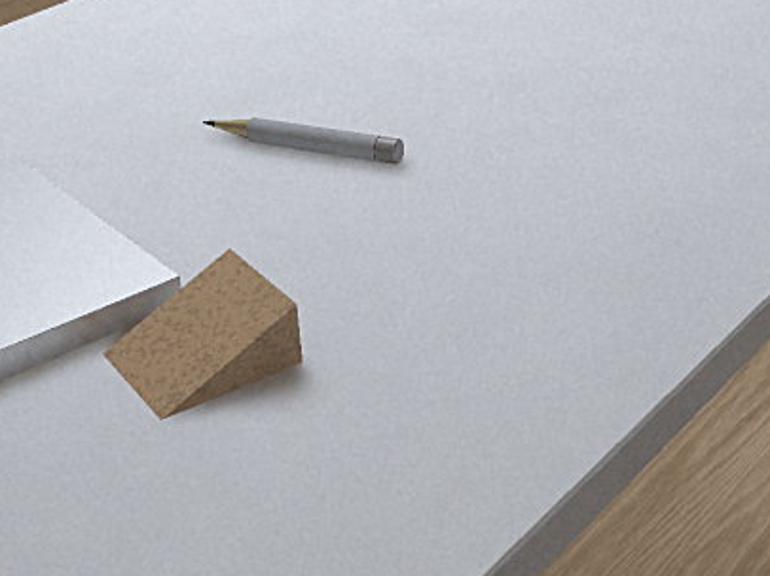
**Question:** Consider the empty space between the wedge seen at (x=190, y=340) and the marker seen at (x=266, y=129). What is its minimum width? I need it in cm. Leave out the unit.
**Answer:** 17.9

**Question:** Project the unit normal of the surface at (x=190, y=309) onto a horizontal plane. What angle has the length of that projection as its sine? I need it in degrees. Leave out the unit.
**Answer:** 24

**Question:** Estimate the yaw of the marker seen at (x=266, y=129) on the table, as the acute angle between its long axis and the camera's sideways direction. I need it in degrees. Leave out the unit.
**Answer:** 25

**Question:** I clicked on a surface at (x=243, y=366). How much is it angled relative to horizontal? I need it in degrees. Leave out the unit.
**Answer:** 89

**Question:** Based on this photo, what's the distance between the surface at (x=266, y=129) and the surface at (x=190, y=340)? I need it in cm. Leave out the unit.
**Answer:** 25.6

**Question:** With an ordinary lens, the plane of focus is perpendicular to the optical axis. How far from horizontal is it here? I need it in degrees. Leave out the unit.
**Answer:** 59

